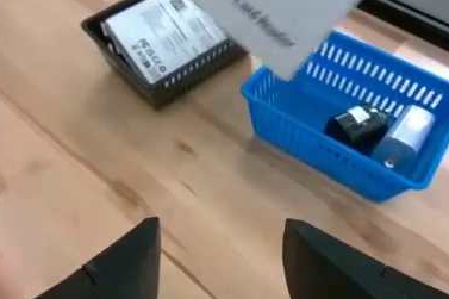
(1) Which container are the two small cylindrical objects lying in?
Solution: The blue basket
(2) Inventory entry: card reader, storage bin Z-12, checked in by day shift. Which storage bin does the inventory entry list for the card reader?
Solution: The entry lists storage bin Z-12 for the card reader.
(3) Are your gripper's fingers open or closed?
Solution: Open
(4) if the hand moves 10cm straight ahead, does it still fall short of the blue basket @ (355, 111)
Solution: Yes.
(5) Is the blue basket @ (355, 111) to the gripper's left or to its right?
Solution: Right.
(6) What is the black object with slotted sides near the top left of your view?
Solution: It is a black plastic basket holding a white package with printed labels.
